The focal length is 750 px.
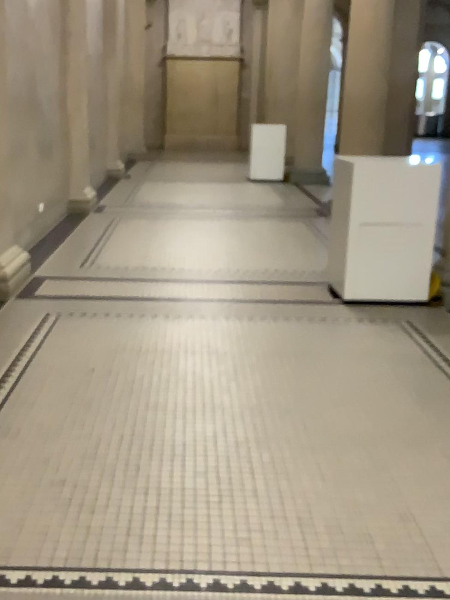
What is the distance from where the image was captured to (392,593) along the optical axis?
2.20m

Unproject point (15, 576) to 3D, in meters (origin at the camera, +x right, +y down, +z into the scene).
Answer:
(-0.62, 0.82, 2.19)

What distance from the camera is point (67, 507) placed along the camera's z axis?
257 cm

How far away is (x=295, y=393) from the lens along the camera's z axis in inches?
144

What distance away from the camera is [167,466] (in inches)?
114

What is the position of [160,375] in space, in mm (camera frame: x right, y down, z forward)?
(-329, 388, 3814)

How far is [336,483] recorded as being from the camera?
282 cm

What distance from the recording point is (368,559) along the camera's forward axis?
7.73 feet

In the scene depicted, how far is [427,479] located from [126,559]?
1.22 meters

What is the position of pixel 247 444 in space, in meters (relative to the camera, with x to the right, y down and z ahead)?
(0.09, 0.60, 3.10)

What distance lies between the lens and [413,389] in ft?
12.4

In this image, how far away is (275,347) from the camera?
431 cm

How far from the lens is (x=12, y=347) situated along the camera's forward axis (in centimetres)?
414
